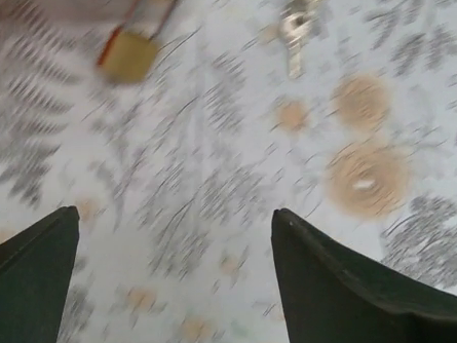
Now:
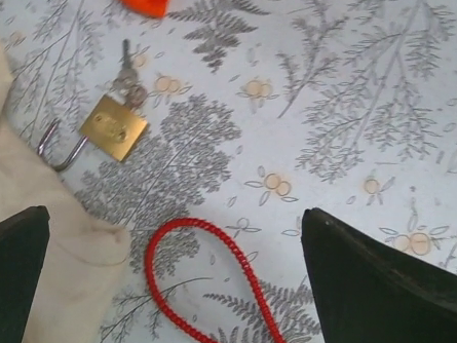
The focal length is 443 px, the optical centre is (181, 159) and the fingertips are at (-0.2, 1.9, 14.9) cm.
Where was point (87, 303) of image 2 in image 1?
out of view
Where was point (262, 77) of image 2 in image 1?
[83, 195]
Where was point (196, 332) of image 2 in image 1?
out of view
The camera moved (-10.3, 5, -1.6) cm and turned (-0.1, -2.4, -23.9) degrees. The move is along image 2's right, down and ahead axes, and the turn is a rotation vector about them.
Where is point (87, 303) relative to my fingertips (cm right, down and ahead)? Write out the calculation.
In image 1: out of view, so can't triangulate
Depth ≈ 23.9 cm
Right of the camera = (x − centre x) × depth / focal length = (87 − 181) × 23.9 / 443 = -5.1 cm
Down from the camera = (y − centre y) × depth / focal length = (303 − 159) × 23.9 / 443 = 7.8 cm
From the fingertips = (right, down, depth) − fingertips = (-5.1, 7.8, 23.9) − (-0.2, 1.9, 14.9) = (-4.9, 5.9, 9.0) cm
Would the fingertips close on that exact spot? no
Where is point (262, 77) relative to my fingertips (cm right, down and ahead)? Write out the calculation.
In image 1: (83, 195)
Lens distortion: small
With the camera's turn undone = (83, 195) rotated by (0.1, 2.4, 23.9) degrees = (96, 155)
Shift in x = 96 − 262 = -166 px
Pixels from centre = 96 − 181 = -85 px
Depth = (focal length × move right − pixels from centre × move ahead) / shift = (443 × (-10.3) − (-85) × (-1.6)) / (-166) = (-4562.9 − 136) / (-166) = -4698.9 / (-166) = 28.3 cm
Right of the camera = (x − centre x) × depth / focal length = (262 − 181) × 28.3 / 443 = 5.2 cm
Down from the camera = (y − centre y) × depth / focal length = (77 − 159) × 28.3 / 443 = -5.2 cm
From the fingertips = (right, down, depth) − fingertips = (5.2, -5.2, 28.3) − (-0.2, 1.9, 14.9) = (5.4, -7.1, 13.4) cm
Would the fingertips close on that exact spot? no
